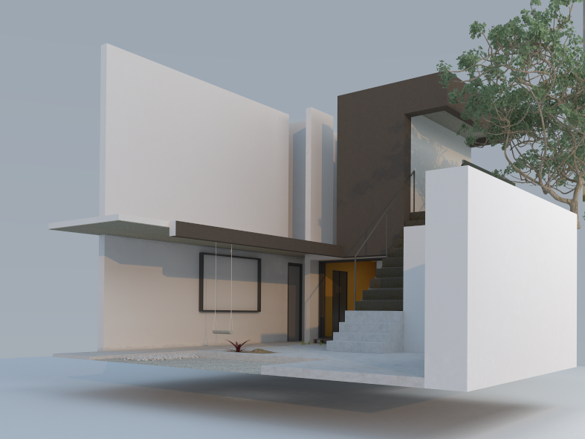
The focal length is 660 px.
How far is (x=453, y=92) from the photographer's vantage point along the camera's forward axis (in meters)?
13.3

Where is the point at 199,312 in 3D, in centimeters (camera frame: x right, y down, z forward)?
(-202, 200, 1414)

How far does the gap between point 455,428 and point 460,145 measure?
10237 mm

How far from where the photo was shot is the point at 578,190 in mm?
12206

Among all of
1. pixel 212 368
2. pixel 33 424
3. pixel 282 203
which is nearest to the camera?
pixel 33 424

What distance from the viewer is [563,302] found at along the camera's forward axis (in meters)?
9.49

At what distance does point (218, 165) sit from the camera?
15016 mm

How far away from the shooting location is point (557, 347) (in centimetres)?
917

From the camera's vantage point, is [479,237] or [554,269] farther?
[554,269]

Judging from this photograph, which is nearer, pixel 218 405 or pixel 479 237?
pixel 479 237

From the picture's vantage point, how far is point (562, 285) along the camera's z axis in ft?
31.1

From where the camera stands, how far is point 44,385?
1232 cm

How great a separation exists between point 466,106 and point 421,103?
1.91 m

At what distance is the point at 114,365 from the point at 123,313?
5101mm

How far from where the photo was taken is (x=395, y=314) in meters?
11.6

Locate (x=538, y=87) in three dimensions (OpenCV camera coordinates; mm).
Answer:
(4384, -2326, 12091)

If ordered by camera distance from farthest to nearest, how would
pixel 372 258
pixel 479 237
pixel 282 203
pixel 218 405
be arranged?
pixel 282 203
pixel 372 258
pixel 218 405
pixel 479 237

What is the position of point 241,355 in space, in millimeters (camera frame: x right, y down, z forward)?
(-855, 2248, 10742)

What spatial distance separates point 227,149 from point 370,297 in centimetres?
507

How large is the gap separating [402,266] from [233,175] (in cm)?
466

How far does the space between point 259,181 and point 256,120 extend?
1.46 meters

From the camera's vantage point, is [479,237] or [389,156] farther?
[389,156]

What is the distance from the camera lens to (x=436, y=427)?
8091 millimetres
